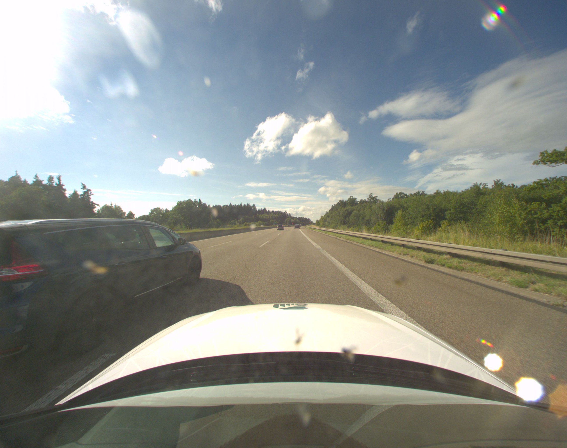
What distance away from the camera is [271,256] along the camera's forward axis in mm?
10300

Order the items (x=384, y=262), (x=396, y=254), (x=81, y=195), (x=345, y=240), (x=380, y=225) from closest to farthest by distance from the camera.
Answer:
1. (x=384, y=262)
2. (x=396, y=254)
3. (x=345, y=240)
4. (x=380, y=225)
5. (x=81, y=195)

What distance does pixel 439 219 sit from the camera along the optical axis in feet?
148

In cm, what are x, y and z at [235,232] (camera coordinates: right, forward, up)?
(-962, 3956, -174)

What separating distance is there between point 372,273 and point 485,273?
9.85ft

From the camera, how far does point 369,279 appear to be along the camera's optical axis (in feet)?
19.1

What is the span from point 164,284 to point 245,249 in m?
8.89

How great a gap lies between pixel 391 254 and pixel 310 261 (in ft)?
15.8

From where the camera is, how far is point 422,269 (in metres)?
7.05

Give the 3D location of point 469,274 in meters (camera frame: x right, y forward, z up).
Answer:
(5.27, 6.15, -1.48)

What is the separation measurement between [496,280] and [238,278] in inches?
267

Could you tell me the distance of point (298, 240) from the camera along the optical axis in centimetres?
1964

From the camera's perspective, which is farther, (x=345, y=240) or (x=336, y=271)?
(x=345, y=240)

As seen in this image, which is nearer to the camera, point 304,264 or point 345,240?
point 304,264

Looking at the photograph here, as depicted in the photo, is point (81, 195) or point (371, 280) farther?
point (81, 195)

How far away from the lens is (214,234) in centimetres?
2894

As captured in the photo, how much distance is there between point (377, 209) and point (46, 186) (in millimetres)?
112119

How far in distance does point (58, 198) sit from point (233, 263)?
98511 mm

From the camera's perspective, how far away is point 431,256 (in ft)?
27.7

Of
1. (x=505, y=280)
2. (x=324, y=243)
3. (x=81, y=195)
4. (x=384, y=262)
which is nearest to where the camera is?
(x=505, y=280)

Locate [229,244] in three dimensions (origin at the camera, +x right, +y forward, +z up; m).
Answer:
(-4.71, 17.25, -1.71)

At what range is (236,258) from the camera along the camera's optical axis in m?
9.78

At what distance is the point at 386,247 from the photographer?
480 inches
